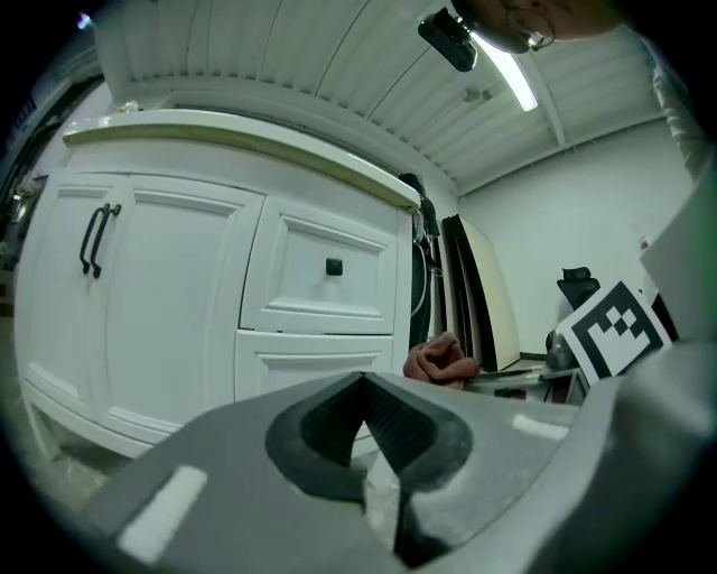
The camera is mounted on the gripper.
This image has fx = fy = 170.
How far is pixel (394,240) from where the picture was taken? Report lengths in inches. Pixel (394,240) sits 15.3 inches from the camera.
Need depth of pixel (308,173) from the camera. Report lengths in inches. From the lens, pixel (308,173) is about 11.9 inches away.
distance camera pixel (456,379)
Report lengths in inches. From the viewpoint of this photo, pixel (456,379) is 4.9 inches away.
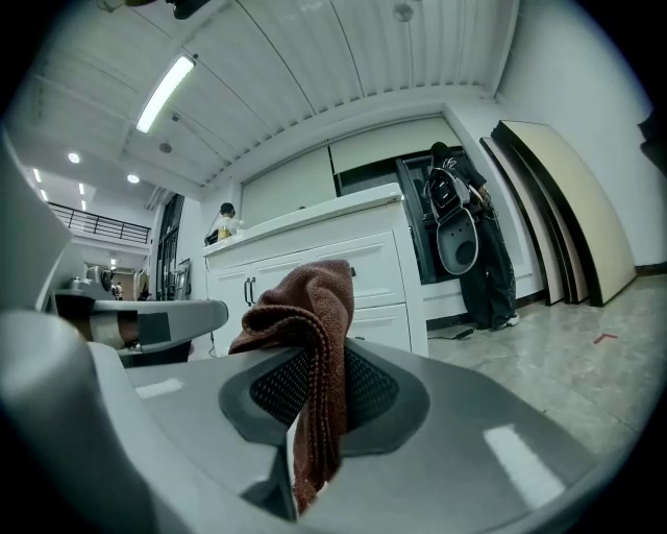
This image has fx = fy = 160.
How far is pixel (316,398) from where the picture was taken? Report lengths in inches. Pixel (316,398) sits 3.1 inches from the camera.
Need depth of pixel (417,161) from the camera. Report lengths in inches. From the lens, pixel (417,161) is about 65.0 inches away.
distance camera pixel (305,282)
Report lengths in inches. From the viewpoint of this photo, pixel (305,282) is 4.2 inches away.
